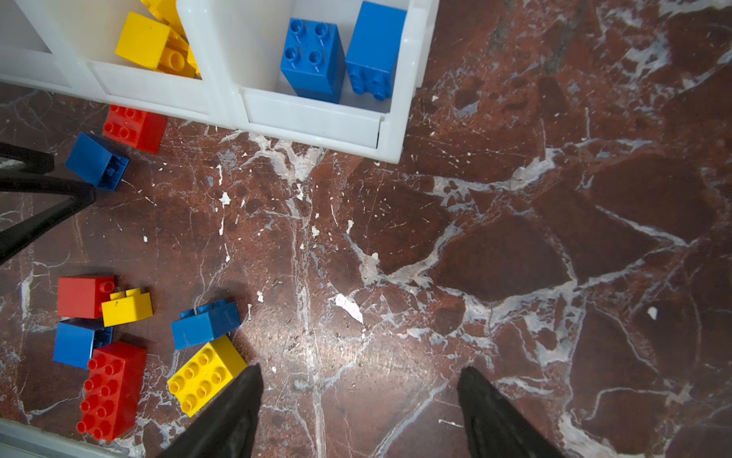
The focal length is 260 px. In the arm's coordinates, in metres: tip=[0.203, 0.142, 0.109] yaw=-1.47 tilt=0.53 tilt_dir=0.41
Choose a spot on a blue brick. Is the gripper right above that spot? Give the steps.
Blue brick: at (313, 59)
Spot straight below the gripper: (378, 306)
Offset right in the image ≈ -0.036 m
Offset up in the image ≈ 0.154 m
Image right, in the arm's axes = (cos(yaw), sin(yaw)) = (cos(-1.47), sin(-1.47)) = (0.101, -0.995)
Image up, in the arm's axes = (-sin(yaw), cos(yaw)) = (0.995, 0.101)
Move = offset right * image right + offset up * image up = -0.036 * (0.101, -0.995) + 0.154 * (0.995, 0.101) = (0.150, 0.051) m
Goal = tip + move = (0.203, 0.142) + (0.150, 0.051) = (0.353, 0.193) m
Length of the move = sqrt(0.150^2 + 0.051^2) = 0.158 m
Lined up (within 0.02 m)? 0.158 >= 0.02, so no
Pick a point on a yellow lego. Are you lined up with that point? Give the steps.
Yellow lego: at (217, 363)
Spot straight below the gripper: (378, 306)
Offset right in the image ≈ -0.119 m
Offset up in the image ≈ -0.039 m
Image right, in the arm's axes = (cos(yaw), sin(yaw)) = (cos(-1.47), sin(-1.47)) = (0.101, -0.995)
Image up, in the arm's axes = (-sin(yaw), cos(yaw)) = (0.995, 0.101)
Move = offset right * image right + offset up * image up = -0.119 * (0.101, -0.995) + (-0.039) * (0.995, 0.101) = (-0.051, 0.114) m
Goal = tip + move = (0.203, 0.142) + (-0.051, 0.114) = (0.152, 0.256) m
Length of the move = sqrt((-0.051)^2 + 0.114^2) = 0.125 m
Lined up (within 0.02 m)? 0.125 >= 0.02, so no
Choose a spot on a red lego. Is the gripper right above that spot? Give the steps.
Red lego: at (113, 385)
Spot straight below the gripper: (378, 306)
Offset right in the image ≈ -0.211 m
Offset up in the image ≈ -0.062 m
Image right, in the arm's axes = (cos(yaw), sin(yaw)) = (cos(-1.47), sin(-1.47)) = (0.101, -0.995)
Image up, in the arm's axes = (-sin(yaw), cos(yaw)) = (0.995, 0.101)
Move = offset right * image right + offset up * image up = -0.211 * (0.101, -0.995) + (-0.062) * (0.995, 0.101) = (-0.083, 0.204) m
Goal = tip + move = (0.203, 0.142) + (-0.083, 0.204) = (0.120, 0.346) m
Length of the move = sqrt((-0.083)^2 + 0.204^2) = 0.220 m
Lined up (within 0.02 m)? 0.220 >= 0.02, so no
